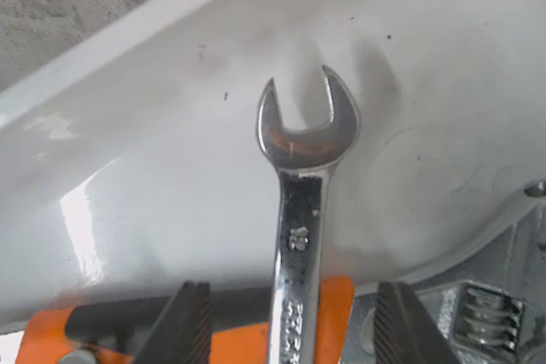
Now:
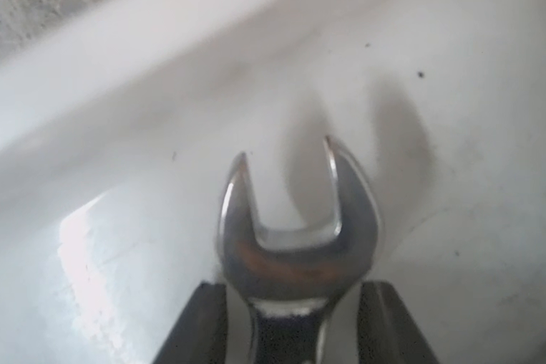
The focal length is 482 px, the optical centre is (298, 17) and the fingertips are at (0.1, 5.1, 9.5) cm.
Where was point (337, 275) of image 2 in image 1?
[332, 149]
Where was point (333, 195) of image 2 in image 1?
[328, 97]
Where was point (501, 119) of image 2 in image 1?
[444, 65]
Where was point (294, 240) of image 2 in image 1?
[304, 129]
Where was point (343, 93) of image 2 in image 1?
[337, 50]
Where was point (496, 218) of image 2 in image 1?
[445, 133]
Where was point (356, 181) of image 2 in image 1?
[342, 91]
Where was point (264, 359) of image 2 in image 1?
[288, 209]
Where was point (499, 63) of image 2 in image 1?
[441, 28]
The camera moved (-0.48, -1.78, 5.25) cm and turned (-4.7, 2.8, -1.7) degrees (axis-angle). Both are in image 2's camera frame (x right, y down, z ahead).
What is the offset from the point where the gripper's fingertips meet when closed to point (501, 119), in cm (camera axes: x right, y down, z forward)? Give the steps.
Match in image 1: (444, 65)
Lens distortion: small
Without the rotation = (444, 65) rotated by (4.7, -2.8, 1.7) degrees = (417, 29)
Parallax in y = 29 - 119 = -90 px
Pixels from centre = 29 - 17 = 12 px
Depth = (focal length * move down - pixels from centre * move ahead) / parallax = (482 * (-1.78) - 12 * 5.25) / (-90) = (-857.96 - 63) / (-90) = -920.96 / (-90) = 10.2 cm
Right of the camera ~ 4.3 cm
Down from the camera ~ 2.0 cm
From the fingertips = (right, down, depth) - fingertips = (4.3, 2.0, 10.2) - (0.1, 5.1, 9.5) = (4.2, -3.1, 0.7) cm
Would closing now pinch that exact spot? no
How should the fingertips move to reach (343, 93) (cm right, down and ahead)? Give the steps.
Match in image 1: (337, 50)
Lens distortion: small
Without the rotation = (337, 50) rotated by (4.7, -2.8, 1.7) degrees = (313, 11)
Parallax in y = 11 - 93 = -82 px
Pixels from centre = 11 - 17 = -6 px
Depth = (focal length * move down - pixels from centre * move ahead) / parallax = (482 * (-1.78) - (-6) * 5.25) / (-82) = (-857.96 - (-31.5)) / (-82) = -826.46 / (-82) = 10.1 cm
Right of the camera = (x - centre x) * depth / focal length = (343 - 298) * 10.1 / 482 = 0.9 cm
Down from the camera = (y - centre y) * depth / focal length = (93 - 17) * 10.1 / 482 = 1.6 cm
From the fingertips = (right, down, depth) - fingertips = (0.9, 1.6, 10.1) - (0.1, 5.1, 9.5) = (0.8, -3.5, 0.6) cm
Would closing now pinch that exact spot? no
